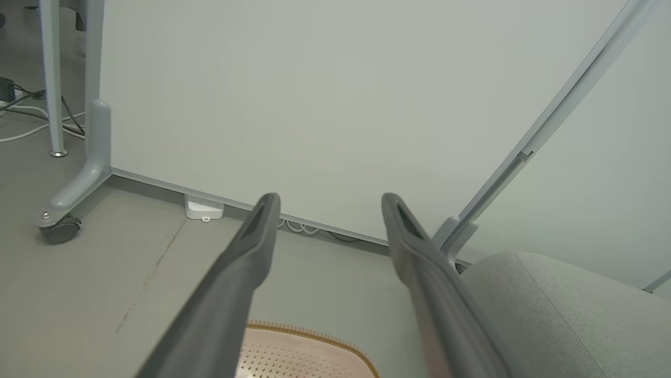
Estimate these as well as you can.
(1) What's the range from the camera to point 222,147? Tell me briefly.
Solution: Somewhere near 64.8 cm.
(2) Of point 504,164 and point 219,131, is the latter farther from the camera?
Solution: no
(3) How far from the camera would you say point 305,226 is? Tell me briefly.
Solution: Around 88.4 cm.
(4) If I'm looking through this camera, how far away is point 531,8? Tell me briefly.
Solution: Close to 52.8 cm.
(5) is point 31,270 closer than 20 cm to the camera
Solution: no
(6) Please estimate how far point 222,147 lies from point 31,270. Tell me briefly.
Solution: ~41.4 cm
(7) What depth does the camera see point 404,52 at? Tell me briefly.
Solution: Looks like 56.0 cm.
